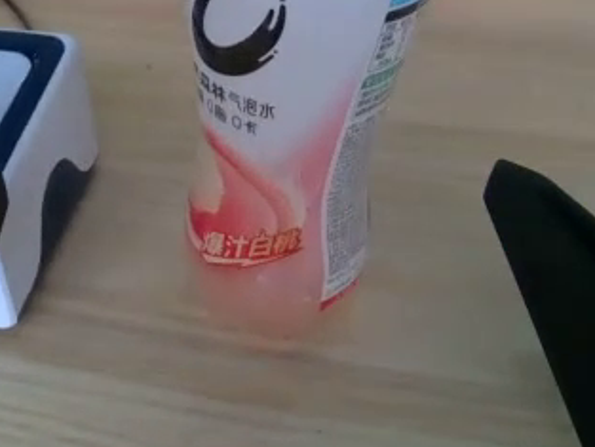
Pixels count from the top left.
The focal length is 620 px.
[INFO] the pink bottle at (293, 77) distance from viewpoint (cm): 15.3
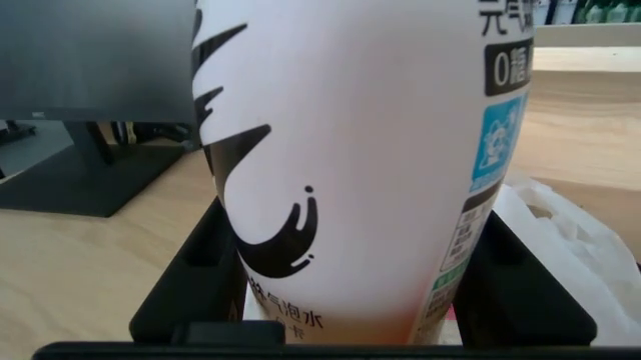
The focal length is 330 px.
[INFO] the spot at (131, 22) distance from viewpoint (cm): 36.4
